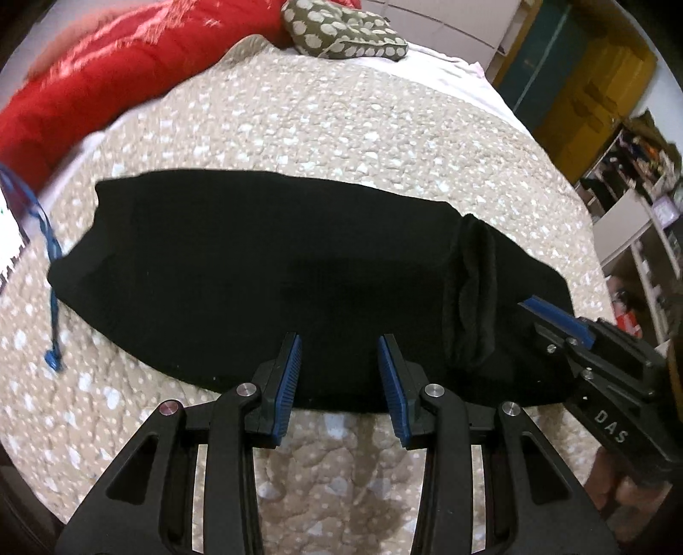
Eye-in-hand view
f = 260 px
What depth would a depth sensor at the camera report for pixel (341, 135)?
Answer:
Its depth is about 262 mm.
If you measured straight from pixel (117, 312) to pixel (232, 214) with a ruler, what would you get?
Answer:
Looks like 100 mm.
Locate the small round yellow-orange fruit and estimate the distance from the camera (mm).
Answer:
I can't find the small round yellow-orange fruit in this picture.
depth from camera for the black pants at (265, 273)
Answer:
Maybe 146 mm.
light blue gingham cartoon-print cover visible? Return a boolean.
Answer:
false
